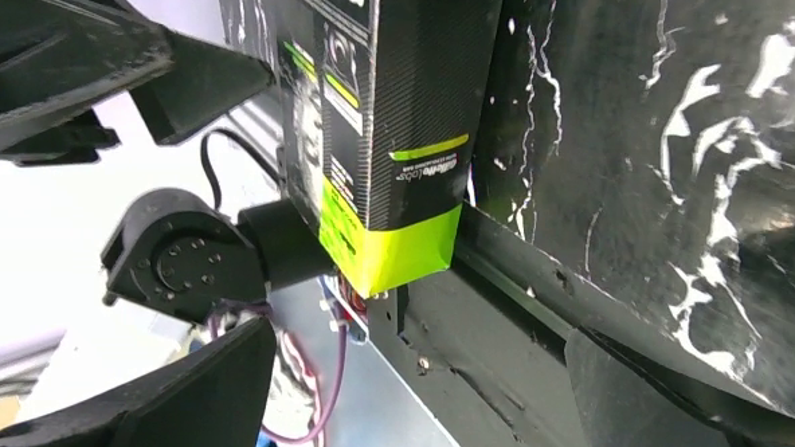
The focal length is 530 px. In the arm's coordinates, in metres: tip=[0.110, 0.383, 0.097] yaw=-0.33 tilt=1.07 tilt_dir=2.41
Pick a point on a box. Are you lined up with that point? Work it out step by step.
Box: pixel (387, 19)
Where the gripper would land if it went straight down: (615, 260)
Gap right in the picture ≈ -0.061 m
Gap up in the picture ≈ 0.075 m
Picture right, in the arm's axes = (cos(yaw), sin(yaw)) = (cos(-0.33), sin(-0.33)) = (0.946, -0.324)
Picture up, in the arm's axes = (-sin(yaw), cos(yaw)) = (0.324, 0.946)
Move = gap right × picture right + gap up × picture up = -0.061 × (0.946, -0.324) + 0.075 × (0.324, 0.946) = (-0.033, 0.091) m
New position = tip + move = (0.110, 0.383) + (-0.033, 0.091) = (0.077, 0.474) m
Distance to move = √((-0.033)² + 0.091²) = 0.097 m
Lined up (within 0.02 m)? 0.097 ≥ 0.02, so no
